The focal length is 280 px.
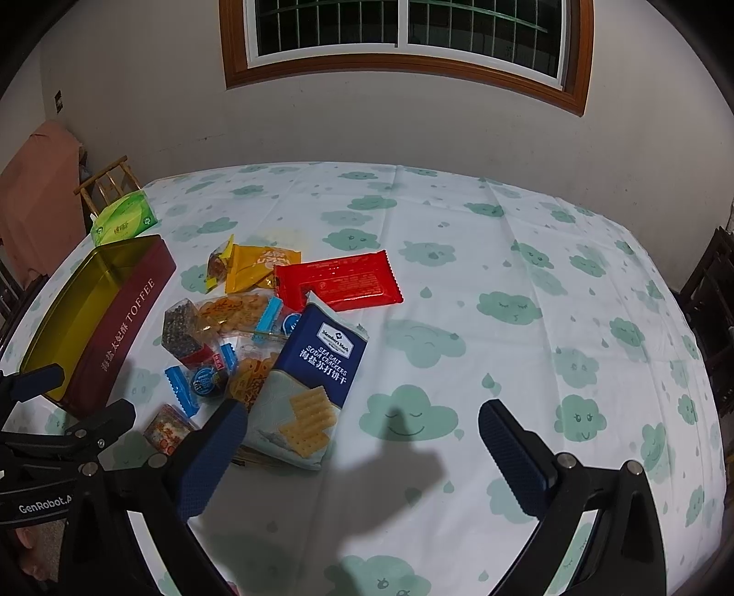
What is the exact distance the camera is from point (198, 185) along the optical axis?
0.50m

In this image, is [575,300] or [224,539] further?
[575,300]

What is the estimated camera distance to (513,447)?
72 mm

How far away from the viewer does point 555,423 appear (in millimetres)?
176

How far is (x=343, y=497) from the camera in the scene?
0.506 feet

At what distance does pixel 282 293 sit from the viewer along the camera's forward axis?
0.814ft

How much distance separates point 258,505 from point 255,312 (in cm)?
15.5

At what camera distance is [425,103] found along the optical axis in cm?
84.8

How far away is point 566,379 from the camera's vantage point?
0.20m

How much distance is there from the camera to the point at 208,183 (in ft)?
1.62

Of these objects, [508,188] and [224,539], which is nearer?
[224,539]

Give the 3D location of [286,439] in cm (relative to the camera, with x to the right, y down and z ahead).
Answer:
(-4.5, 7.2, 15.2)

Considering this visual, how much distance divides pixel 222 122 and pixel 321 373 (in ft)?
4.65

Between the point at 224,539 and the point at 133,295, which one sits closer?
the point at 224,539

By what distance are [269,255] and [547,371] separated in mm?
292

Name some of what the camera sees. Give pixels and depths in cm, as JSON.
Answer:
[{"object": "red packet", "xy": [337, 282], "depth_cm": 25.5}, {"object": "blue soda cracker pack", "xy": [317, 380], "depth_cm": 18.3}, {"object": "cloud-print tablecloth", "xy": [527, 284], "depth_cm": 27.9}]

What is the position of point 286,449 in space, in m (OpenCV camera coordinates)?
(-0.044, 0.078, 0.150)

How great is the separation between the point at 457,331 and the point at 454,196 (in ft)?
0.92
